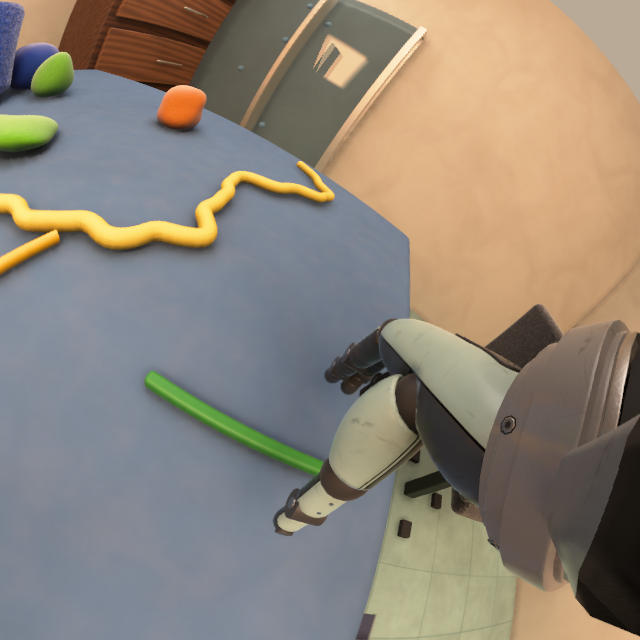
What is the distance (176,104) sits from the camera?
45.2cm

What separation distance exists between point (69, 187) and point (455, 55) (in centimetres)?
221.8

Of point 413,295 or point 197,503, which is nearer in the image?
point 197,503

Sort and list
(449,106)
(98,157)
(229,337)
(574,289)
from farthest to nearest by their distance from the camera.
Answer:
(574,289) → (449,106) → (98,157) → (229,337)

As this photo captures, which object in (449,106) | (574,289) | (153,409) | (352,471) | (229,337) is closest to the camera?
(352,471)

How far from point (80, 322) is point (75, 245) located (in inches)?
4.07

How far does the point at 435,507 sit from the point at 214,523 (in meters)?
1.34

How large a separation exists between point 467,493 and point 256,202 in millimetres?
502

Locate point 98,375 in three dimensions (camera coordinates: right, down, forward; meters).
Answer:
(-0.165, 0.041, 0.154)

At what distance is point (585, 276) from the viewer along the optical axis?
1.54 m

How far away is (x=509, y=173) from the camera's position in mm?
1426

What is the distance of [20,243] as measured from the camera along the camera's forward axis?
5.98 inches

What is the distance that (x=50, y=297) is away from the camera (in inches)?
6.14

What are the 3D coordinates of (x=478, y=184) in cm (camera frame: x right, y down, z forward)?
(112.9, -96.5, 155.8)

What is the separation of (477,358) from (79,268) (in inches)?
12.16

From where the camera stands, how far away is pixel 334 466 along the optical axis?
0.310 feet

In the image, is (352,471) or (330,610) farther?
(330,610)

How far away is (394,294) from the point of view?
0.51 metres

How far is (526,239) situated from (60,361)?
2413 millimetres

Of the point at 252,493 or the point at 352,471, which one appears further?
the point at 252,493

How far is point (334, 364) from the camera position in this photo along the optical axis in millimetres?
198

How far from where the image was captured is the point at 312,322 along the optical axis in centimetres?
32.8

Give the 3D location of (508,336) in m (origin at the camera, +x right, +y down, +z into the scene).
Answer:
(0.608, 0.053, 0.738)
